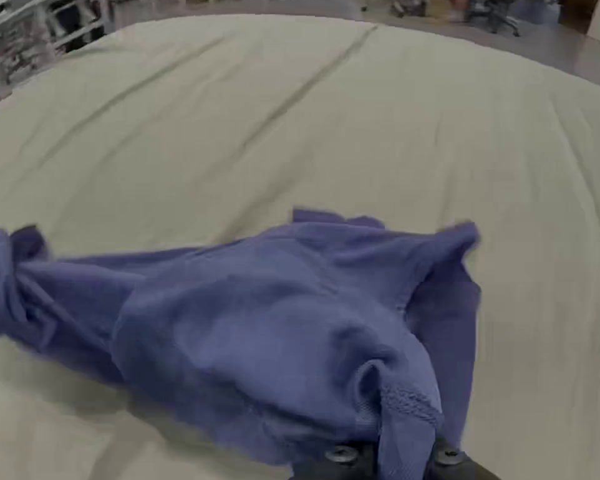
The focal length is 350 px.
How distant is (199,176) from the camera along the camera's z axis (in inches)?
15.21

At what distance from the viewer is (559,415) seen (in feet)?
0.58

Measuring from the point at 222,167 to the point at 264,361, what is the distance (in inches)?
11.99

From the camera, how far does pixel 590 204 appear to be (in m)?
0.33

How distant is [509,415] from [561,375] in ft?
0.19

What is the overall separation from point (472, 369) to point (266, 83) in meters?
0.52

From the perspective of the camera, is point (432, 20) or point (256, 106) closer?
point (256, 106)

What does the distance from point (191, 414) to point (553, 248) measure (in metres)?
0.34

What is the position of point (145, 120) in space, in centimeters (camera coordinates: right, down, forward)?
(-24.2, -18.1, 50.3)

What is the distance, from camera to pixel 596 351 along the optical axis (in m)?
0.20

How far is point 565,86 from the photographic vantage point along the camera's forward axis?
619 millimetres

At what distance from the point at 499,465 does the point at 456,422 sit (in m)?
0.04

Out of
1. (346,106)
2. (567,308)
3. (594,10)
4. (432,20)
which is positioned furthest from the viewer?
(594,10)

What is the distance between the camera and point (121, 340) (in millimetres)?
153

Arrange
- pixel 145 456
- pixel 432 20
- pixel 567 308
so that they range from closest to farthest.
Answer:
pixel 145 456 → pixel 567 308 → pixel 432 20

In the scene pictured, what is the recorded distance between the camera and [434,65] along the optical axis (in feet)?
2.05

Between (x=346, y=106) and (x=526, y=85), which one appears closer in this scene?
(x=346, y=106)

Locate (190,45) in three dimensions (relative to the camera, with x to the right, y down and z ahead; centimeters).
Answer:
(-28.8, -46.7, 77.5)

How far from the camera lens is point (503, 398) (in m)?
0.20

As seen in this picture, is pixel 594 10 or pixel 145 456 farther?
pixel 594 10

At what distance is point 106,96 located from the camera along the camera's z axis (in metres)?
0.61

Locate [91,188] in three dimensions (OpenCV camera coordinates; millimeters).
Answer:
(-261, -68, 399)

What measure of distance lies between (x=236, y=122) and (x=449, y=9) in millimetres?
3647
